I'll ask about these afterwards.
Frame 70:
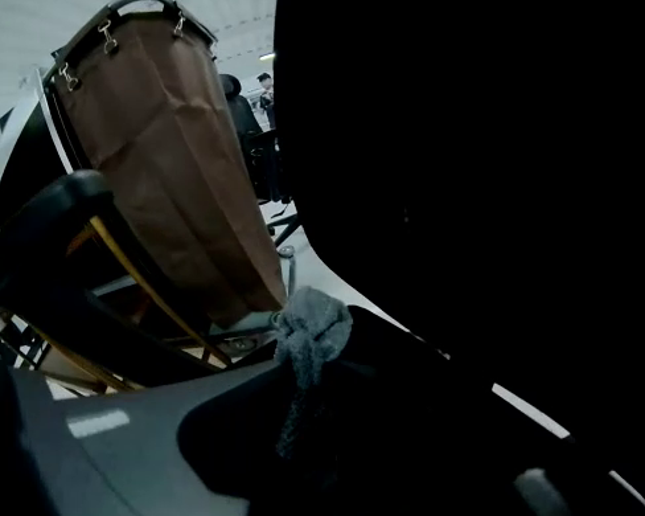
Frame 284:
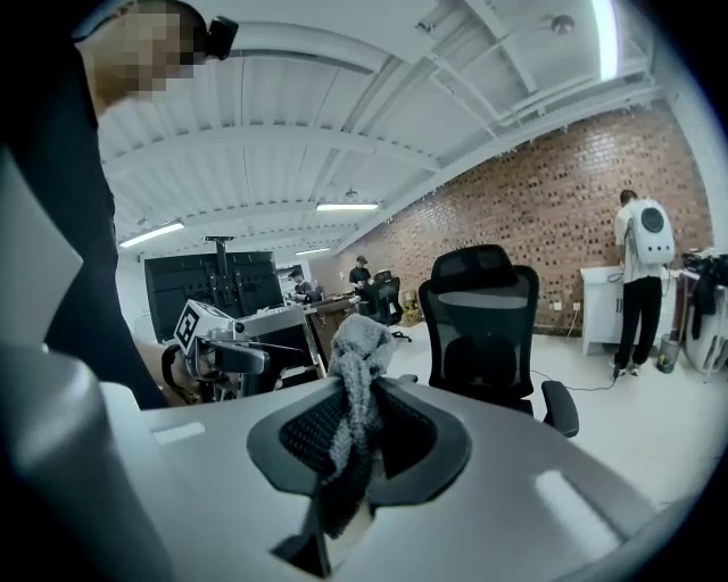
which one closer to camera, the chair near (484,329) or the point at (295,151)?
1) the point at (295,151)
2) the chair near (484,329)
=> 2)
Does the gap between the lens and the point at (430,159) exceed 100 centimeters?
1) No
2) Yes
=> 2)
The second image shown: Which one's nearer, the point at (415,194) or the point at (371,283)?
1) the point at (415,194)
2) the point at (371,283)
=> 2)
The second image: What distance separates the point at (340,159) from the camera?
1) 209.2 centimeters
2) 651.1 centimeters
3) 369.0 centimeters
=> 1)
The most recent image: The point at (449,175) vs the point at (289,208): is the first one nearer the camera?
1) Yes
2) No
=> 1)
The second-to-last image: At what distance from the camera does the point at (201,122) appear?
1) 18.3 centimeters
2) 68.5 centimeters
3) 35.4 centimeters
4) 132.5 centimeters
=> 3)
